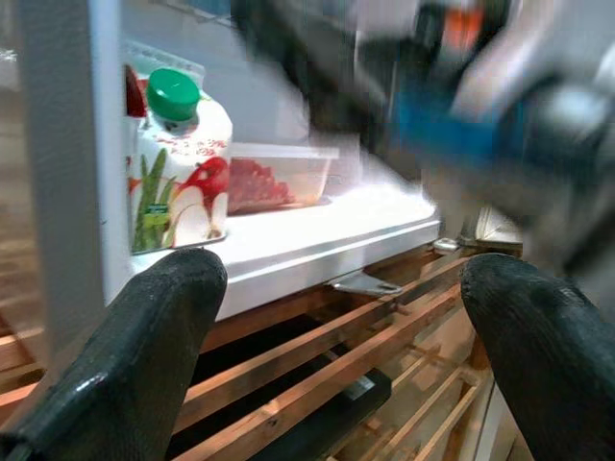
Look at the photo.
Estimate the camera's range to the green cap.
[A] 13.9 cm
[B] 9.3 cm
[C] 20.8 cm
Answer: C
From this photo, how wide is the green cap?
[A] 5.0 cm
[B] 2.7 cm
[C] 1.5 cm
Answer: B
